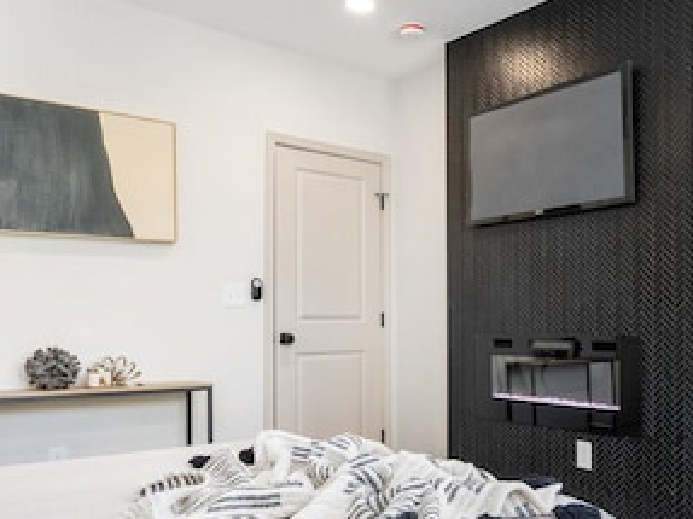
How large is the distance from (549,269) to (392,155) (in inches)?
64.2

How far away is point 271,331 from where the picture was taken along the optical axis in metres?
4.21

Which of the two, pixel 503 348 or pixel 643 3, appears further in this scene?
pixel 503 348

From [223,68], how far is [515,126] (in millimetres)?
1615

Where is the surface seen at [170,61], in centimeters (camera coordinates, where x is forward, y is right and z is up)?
(404, -85, 99)

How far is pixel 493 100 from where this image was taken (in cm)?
390

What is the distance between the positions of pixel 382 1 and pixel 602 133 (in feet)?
4.28

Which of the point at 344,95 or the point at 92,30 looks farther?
the point at 344,95

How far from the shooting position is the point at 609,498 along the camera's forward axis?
3.04 meters

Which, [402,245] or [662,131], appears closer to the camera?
[662,131]

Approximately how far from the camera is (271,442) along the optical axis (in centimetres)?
163

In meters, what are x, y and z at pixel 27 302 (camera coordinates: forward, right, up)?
(3.58, -1.39, -0.21)

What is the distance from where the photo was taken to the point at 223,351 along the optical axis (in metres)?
4.05

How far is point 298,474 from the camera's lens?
1461mm

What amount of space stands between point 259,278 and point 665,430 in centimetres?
233

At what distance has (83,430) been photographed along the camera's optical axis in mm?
3622

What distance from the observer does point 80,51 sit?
12.5 feet

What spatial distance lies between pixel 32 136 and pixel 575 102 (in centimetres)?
245

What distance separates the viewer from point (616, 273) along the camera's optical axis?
10.2ft

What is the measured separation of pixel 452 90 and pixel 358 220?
0.98 m

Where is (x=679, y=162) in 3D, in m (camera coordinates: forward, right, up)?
(2.87, 1.38, 0.41)

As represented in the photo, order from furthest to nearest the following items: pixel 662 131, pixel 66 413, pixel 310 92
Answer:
pixel 310 92, pixel 66 413, pixel 662 131

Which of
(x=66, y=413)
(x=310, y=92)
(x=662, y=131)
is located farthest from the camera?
(x=310, y=92)
